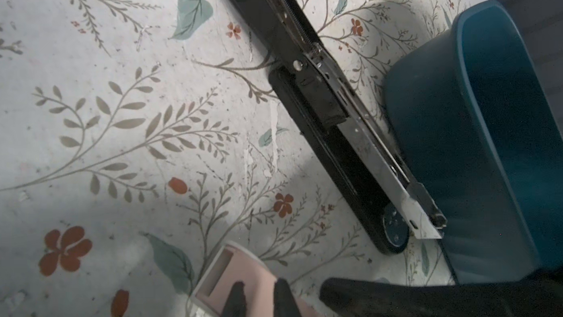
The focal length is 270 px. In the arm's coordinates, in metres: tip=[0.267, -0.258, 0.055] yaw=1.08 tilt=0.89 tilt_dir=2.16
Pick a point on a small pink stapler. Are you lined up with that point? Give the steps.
Small pink stapler: at (239, 266)
Going straight down, the gripper lands at: (211, 278)
Offset right in the image: about 0.002 m
Offset up in the image: about 0.007 m
Image right, in the arm's axes = (cos(yaw), sin(yaw)) = (cos(1.08), sin(1.08)) = (0.471, 0.882)
Image up, in the arm's axes = (-sin(yaw), cos(yaw)) = (-0.882, 0.471)
Move = offset right * image right + offset up * image up = 0.002 * (0.471, 0.882) + 0.007 * (-0.882, 0.471) = (-0.005, 0.005) m
New position = tip + move = (0.267, -0.258) + (-0.005, 0.005) = (0.262, -0.253) m
Distance to move = sqrt((-0.005)^2 + 0.005^2) = 0.007 m
Lined up (within 0.02 m)? 0.007 < 0.02, so yes
